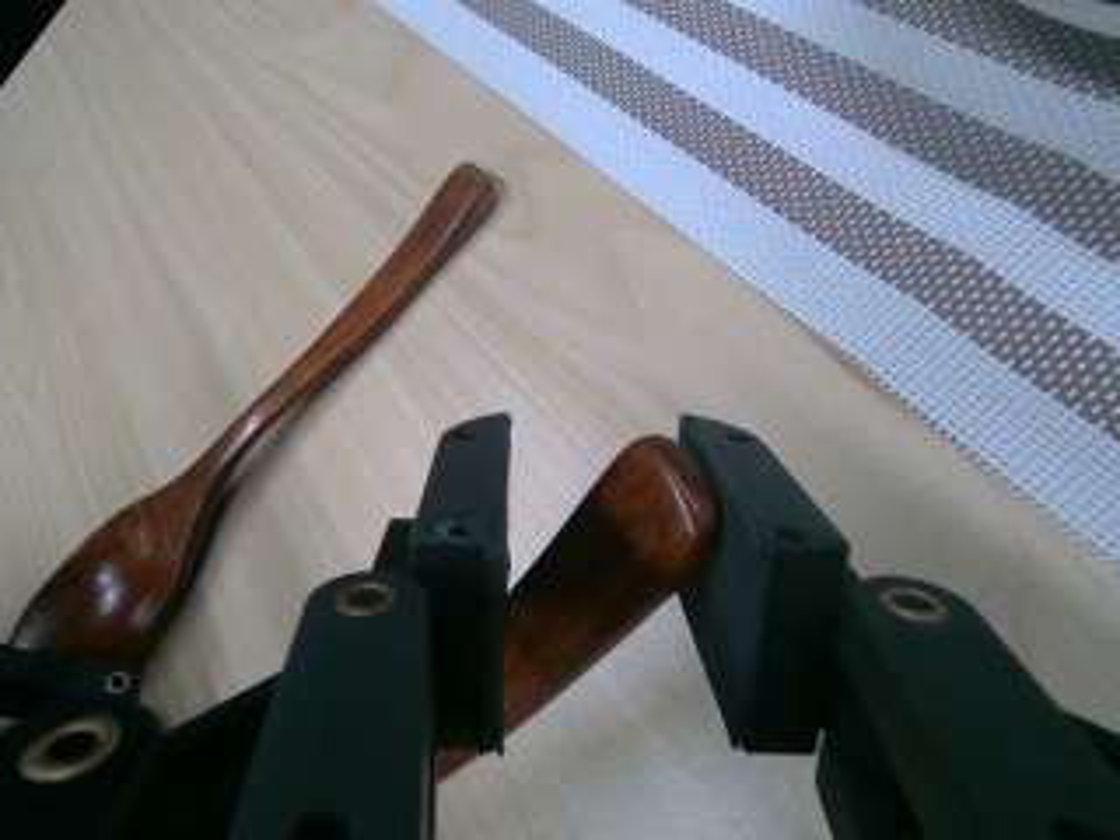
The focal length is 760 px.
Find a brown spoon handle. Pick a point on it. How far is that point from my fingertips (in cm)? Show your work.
Where the fingertips would meet: pixel (577, 464), depth ≈ 11.2 cm
Brown spoon handle: pixel (635, 540), depth ≈ 8.2 cm
Ahead = object depth - fingertip depth = 8.2 - 11.2 = -3.0 cm
Right of the fingertips ≈ 0.4 cm
Down from the fingertips ≈ 0.7 cm
Distance = sqrt(ahead^2 + right^2 + down^2) = sqrt((-3.0)^2 + 0.4^2 + 0.7^2) = 3.1 cm
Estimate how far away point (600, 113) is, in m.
0.186
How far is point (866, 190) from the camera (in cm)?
14.7
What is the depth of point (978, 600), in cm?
11.8
